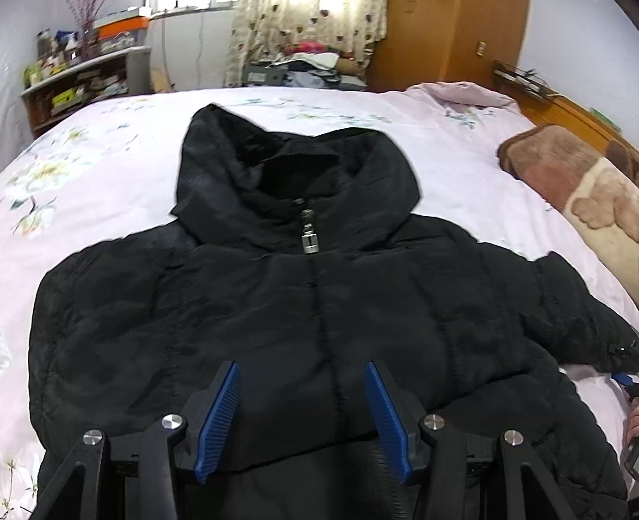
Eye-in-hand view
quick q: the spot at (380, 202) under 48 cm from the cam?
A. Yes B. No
A
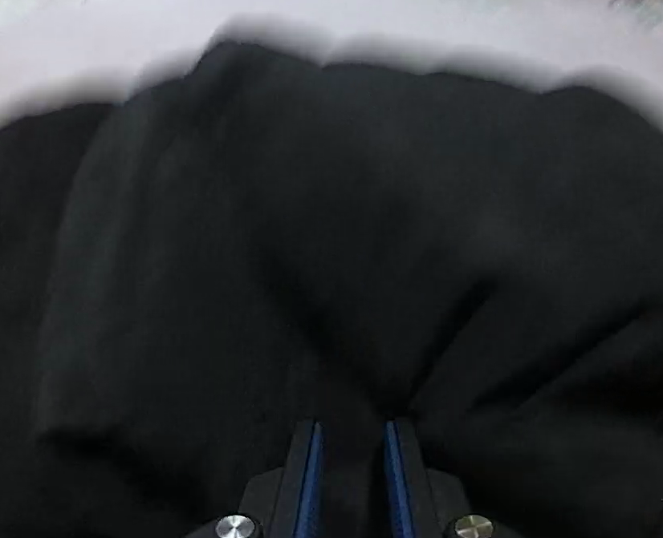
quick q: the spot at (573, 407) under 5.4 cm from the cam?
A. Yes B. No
B
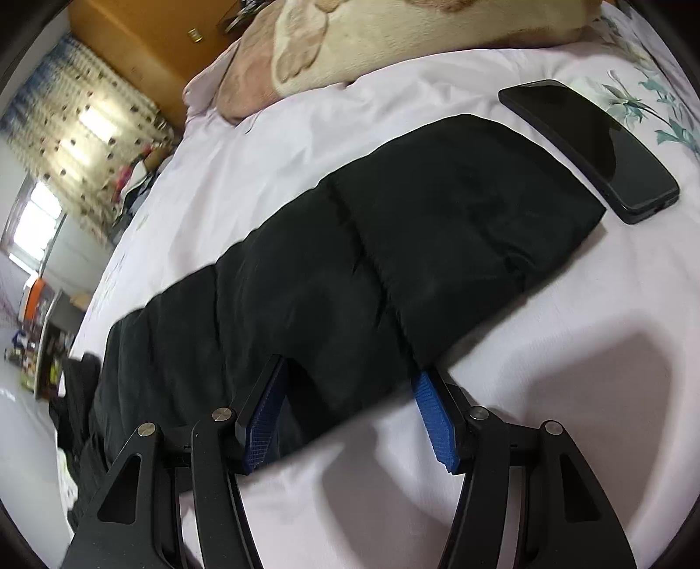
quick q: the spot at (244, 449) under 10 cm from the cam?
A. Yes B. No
A
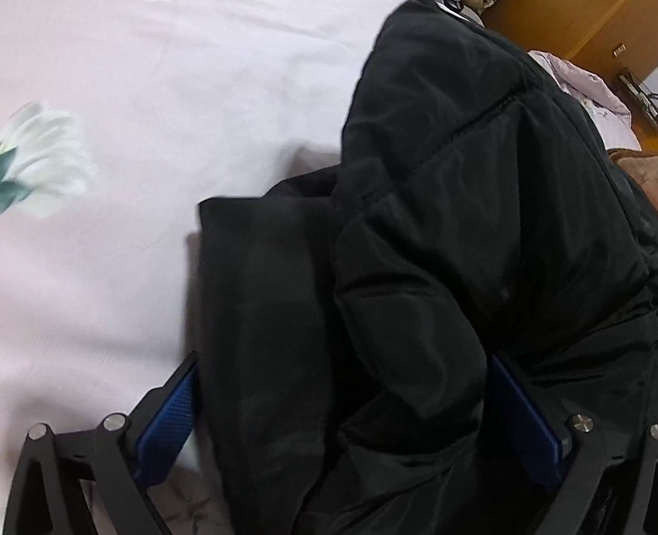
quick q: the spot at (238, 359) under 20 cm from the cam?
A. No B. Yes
B
